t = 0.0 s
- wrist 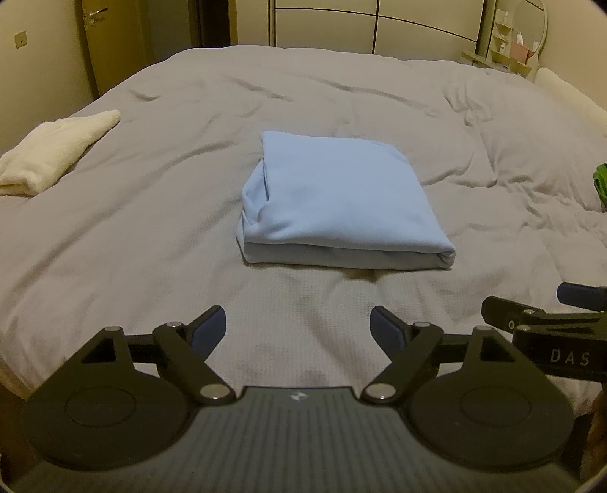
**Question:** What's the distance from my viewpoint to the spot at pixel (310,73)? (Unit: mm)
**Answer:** 765mm

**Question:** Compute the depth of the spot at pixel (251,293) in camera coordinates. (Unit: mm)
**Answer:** 265mm

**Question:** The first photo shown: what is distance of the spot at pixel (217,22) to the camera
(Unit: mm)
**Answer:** 2188mm

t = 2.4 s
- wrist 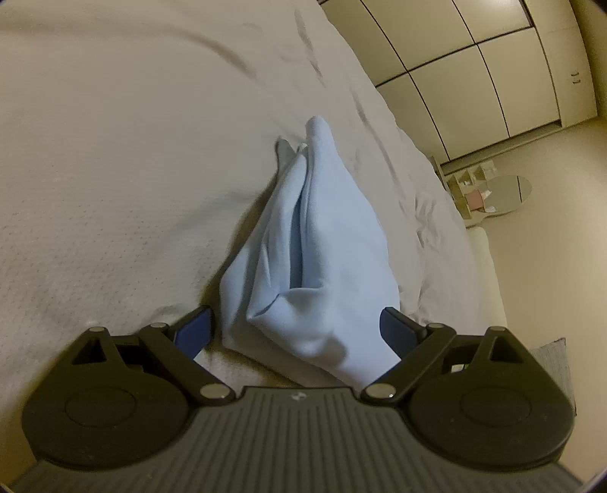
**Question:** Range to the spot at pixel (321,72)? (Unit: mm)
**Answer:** 460mm

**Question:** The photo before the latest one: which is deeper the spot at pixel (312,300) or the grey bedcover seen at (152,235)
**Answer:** the grey bedcover seen at (152,235)

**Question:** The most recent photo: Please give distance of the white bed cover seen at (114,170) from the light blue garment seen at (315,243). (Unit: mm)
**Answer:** 123mm

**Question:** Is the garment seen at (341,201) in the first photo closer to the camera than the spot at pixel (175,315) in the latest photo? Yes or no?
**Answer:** no

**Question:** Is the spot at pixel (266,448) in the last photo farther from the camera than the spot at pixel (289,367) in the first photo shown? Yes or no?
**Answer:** no

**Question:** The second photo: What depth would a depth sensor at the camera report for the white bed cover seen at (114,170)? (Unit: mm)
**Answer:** 117mm

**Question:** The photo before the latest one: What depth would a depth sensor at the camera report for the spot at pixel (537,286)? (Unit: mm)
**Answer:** 262mm

